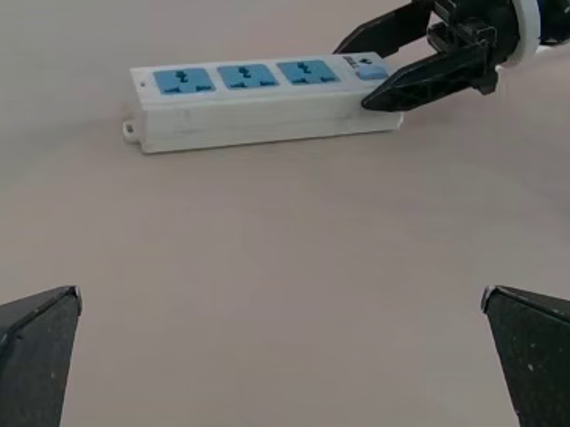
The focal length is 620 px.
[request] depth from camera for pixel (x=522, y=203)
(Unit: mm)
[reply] 380 mm.
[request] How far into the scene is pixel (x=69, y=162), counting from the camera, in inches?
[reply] 14.3 in.
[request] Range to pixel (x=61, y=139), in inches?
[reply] 15.1 in.
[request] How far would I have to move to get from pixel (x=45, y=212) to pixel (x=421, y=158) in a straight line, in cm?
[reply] 23.8 cm.
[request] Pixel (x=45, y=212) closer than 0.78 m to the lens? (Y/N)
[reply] Y.
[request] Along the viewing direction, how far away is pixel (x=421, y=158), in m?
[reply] 0.412 m.
